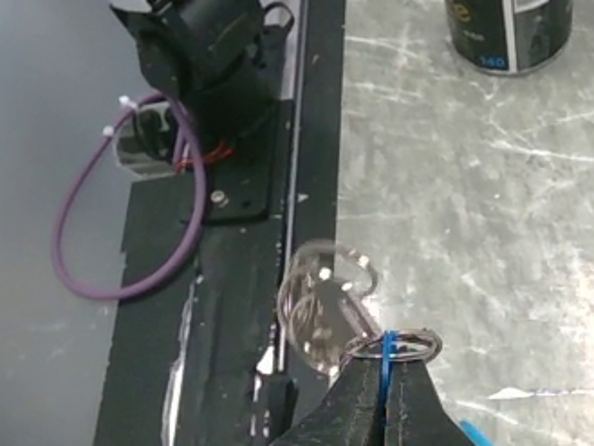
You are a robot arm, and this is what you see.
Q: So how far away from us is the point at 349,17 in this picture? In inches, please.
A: 25.3 inches
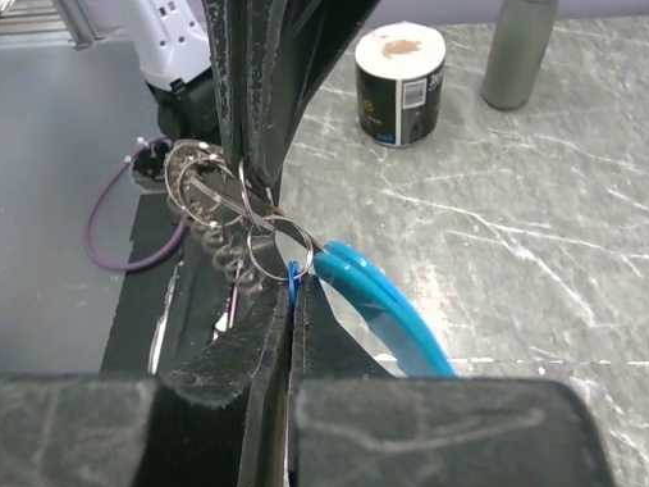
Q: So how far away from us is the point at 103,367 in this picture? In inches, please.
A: 19.1 inches
